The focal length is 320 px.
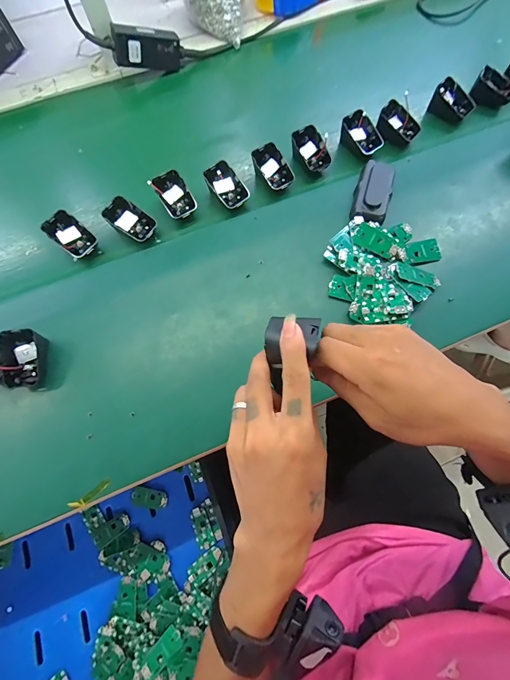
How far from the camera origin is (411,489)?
51.9cm

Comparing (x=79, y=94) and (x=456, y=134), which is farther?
(x=79, y=94)

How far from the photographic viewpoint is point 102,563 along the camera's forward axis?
0.540 meters

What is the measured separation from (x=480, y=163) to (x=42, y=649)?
1.048m

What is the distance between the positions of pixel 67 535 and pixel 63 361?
34.8 centimetres

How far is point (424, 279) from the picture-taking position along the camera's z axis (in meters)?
0.432

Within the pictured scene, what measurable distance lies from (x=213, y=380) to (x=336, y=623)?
26.5 cm

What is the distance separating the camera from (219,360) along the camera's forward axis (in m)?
0.420

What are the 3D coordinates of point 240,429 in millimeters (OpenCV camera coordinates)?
(-10, 64, 228)

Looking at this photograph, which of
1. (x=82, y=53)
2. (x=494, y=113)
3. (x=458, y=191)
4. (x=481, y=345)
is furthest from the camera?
(x=481, y=345)

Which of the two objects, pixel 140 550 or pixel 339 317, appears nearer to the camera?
pixel 339 317

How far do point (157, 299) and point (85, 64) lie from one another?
0.549m

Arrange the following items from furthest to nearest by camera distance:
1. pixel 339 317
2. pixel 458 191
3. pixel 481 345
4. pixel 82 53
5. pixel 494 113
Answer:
pixel 481 345 → pixel 82 53 → pixel 494 113 → pixel 458 191 → pixel 339 317

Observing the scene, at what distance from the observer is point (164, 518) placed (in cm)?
56.0

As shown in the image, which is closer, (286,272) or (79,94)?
(286,272)

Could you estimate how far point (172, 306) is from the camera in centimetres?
43.7

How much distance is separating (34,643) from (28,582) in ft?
0.280

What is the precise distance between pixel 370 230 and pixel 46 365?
1.537 feet

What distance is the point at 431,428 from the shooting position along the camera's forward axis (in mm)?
212

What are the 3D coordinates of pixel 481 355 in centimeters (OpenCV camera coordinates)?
(74.2, 5.1, 103.7)

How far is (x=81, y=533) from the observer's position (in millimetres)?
556

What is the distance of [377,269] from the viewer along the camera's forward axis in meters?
0.439

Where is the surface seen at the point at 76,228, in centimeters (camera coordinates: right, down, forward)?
(-26.0, -16.3, 46.6)
